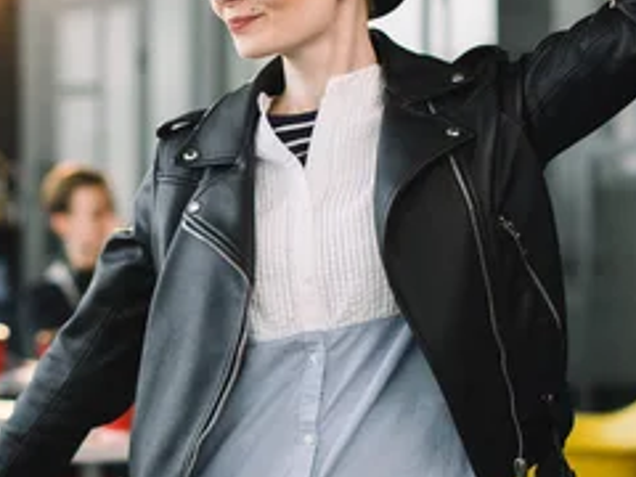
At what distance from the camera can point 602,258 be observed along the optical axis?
6667 millimetres

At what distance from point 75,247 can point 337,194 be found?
377 cm

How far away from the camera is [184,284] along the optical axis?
1697mm

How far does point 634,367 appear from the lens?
6696mm

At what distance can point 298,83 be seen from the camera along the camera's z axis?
176cm

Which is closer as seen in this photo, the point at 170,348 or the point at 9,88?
the point at 170,348

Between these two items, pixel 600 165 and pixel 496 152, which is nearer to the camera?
pixel 496 152

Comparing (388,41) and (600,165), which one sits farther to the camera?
(600,165)

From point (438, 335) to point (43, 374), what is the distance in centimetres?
43

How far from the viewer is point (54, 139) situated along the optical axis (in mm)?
9766

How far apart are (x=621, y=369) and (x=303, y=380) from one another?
517cm

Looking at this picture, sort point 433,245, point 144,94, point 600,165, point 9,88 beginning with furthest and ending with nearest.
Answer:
point 9,88, point 144,94, point 600,165, point 433,245

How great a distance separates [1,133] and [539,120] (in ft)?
32.6

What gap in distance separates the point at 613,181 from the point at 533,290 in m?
4.92

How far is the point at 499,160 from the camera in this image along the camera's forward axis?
1672 mm

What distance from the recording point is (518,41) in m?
6.69

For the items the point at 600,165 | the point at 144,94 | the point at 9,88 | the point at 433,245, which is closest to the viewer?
the point at 433,245

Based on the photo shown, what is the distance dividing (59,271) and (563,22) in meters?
2.49

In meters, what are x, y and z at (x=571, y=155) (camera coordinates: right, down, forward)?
(0.92, -0.31, 6.63)

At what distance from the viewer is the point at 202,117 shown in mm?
1787

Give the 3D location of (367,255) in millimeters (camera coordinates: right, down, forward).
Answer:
(45, 16, 1678)

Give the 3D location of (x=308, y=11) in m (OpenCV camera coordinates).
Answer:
(-0.01, -0.21, 1.66)

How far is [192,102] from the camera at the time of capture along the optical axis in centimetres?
838
